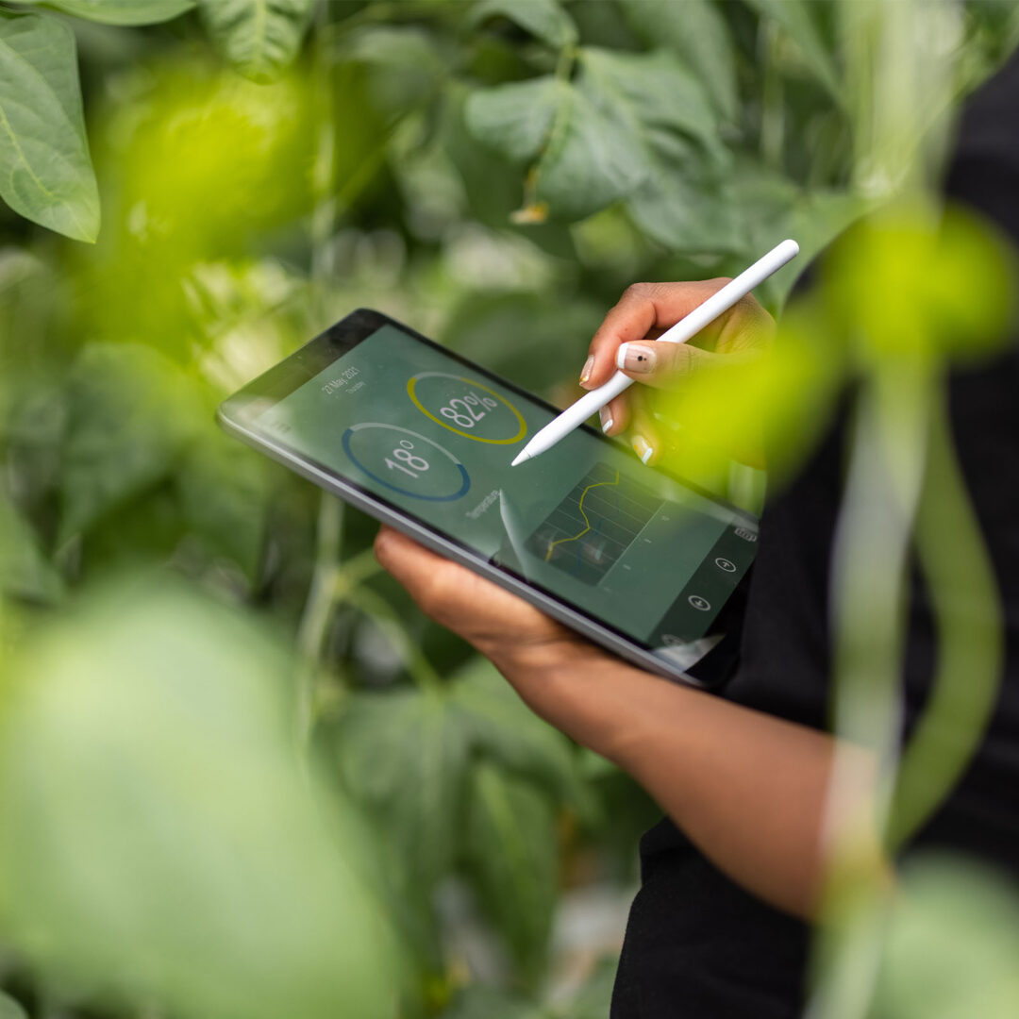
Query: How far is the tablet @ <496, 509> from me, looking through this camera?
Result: 653 millimetres
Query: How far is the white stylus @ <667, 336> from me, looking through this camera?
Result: 574 millimetres
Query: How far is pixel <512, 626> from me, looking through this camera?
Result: 638 millimetres
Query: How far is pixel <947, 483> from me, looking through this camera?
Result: 460 millimetres
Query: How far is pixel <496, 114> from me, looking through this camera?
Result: 691 millimetres
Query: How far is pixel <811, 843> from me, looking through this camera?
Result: 496 millimetres
